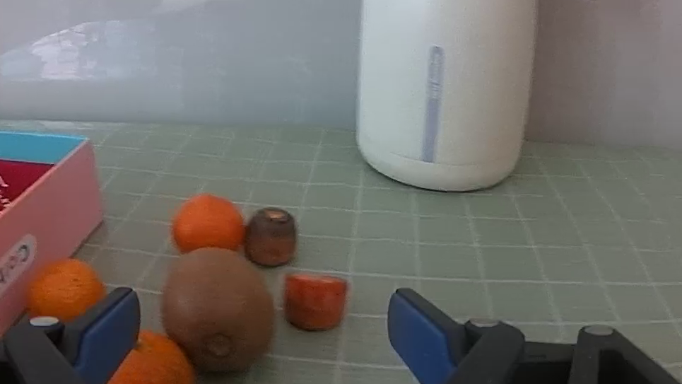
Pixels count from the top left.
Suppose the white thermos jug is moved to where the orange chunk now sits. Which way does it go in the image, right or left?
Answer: left
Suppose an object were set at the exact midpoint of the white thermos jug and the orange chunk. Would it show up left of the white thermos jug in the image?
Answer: yes
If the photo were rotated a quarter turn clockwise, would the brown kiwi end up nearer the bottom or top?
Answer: top
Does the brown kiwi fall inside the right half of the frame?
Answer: no
